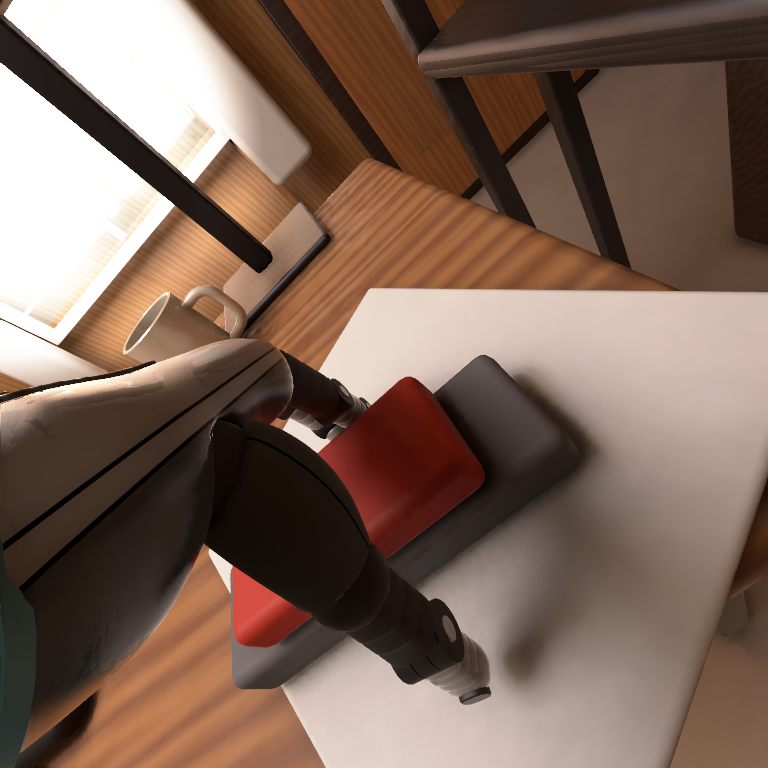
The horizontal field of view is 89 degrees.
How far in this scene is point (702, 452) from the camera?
5.13 inches

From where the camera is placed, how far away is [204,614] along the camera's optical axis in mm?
261

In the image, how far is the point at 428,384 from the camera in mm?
226

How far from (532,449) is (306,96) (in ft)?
5.29

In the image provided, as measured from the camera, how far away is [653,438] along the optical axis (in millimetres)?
141

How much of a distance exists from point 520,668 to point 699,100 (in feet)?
5.53

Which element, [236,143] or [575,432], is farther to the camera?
[236,143]

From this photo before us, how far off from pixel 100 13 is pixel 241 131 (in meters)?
0.40

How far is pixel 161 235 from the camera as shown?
144.1cm

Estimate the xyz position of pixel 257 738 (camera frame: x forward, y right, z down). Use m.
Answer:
(0.190, -0.062, 0.173)

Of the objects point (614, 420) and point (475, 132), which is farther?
point (475, 132)

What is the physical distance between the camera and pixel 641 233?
3.529ft

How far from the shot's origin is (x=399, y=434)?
15.1 centimetres

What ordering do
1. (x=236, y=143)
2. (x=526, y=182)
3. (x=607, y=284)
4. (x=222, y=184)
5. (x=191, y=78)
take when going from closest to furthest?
(x=607, y=284), (x=191, y=78), (x=236, y=143), (x=222, y=184), (x=526, y=182)

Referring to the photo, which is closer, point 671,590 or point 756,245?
point 671,590

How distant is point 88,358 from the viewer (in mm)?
1604

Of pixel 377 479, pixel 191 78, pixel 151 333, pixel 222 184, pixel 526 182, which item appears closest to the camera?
pixel 377 479

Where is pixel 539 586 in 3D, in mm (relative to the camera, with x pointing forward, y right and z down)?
(141, 56, 73)

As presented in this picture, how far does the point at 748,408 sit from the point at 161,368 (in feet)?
0.58

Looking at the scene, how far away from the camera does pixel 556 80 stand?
48.9cm

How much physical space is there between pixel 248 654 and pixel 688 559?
6.89 inches

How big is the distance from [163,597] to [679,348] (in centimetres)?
18.1

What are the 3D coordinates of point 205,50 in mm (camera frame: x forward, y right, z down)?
(1081, -496, -926)
